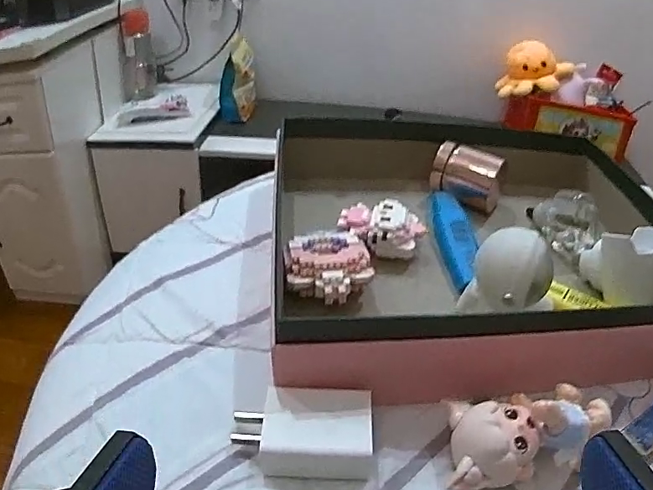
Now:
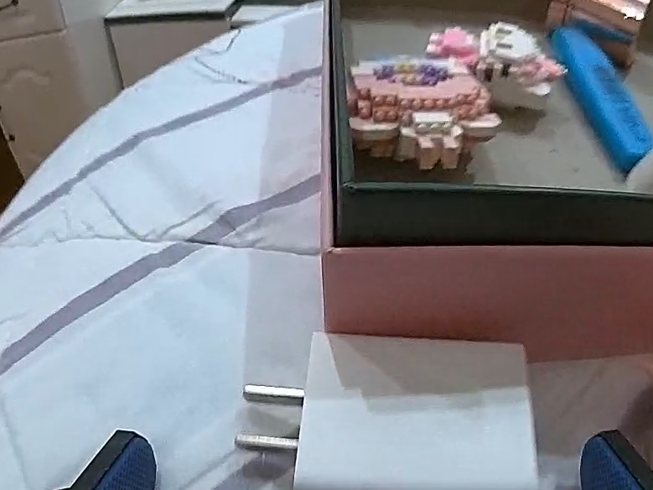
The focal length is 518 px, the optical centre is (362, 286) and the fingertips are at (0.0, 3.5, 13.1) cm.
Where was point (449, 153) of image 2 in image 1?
[342, 294]
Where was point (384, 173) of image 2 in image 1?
[303, 309]
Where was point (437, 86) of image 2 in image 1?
[338, 253]
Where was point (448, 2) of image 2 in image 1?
[364, 173]
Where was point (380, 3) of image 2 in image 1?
[315, 176]
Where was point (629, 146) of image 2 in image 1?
[465, 277]
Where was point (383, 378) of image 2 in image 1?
[300, 406]
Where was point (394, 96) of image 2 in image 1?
[311, 262]
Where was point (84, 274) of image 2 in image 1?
[139, 360]
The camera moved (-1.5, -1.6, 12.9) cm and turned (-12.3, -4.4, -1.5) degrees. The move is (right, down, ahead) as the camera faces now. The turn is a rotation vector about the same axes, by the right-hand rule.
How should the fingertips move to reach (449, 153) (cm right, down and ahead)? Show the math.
Same point in image 1: (342, 294)
Lens distortion: small
Without the rotation = (342, 294) rotated by (12.3, 4.4, 1.5) degrees = (383, 181)
Disparity in x = 383 - 449 = -66 px
Pixels from centre = 383 - 362 = 21 px
Depth = (focal length * move right - pixels from centre * move ahead) / disparity = (518 * (-1.5) - 21 * 12.9) / (-66) = (-777 - 270.9) / (-66) = -1047.9 / (-66) = 15.9 cm
Right of the camera ≈ 2.8 cm
Down from the camera ≈ -4.2 cm
Offset = (right, down, depth) - fingertips = (2.8, -4.2, 15.9) - (0.0, 3.5, 13.1) = (2.8, -7.7, 2.8) cm
Would the fingertips close on that exact spot? no
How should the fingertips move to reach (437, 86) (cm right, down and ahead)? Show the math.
Same point in image 1: (338, 253)
Lens distortion: too large to triangulate
Estimated depth ≈ 16.3 cm
Right of the camera ≈ 2.5 cm
Down from the camera ≈ -6.7 cm
Offset = (right, down, depth) - fingertips = (2.5, -6.7, 16.3) - (0.0, 3.5, 13.1) = (2.5, -10.2, 3.2) cm
Would the fingertips close on that exact spot? no
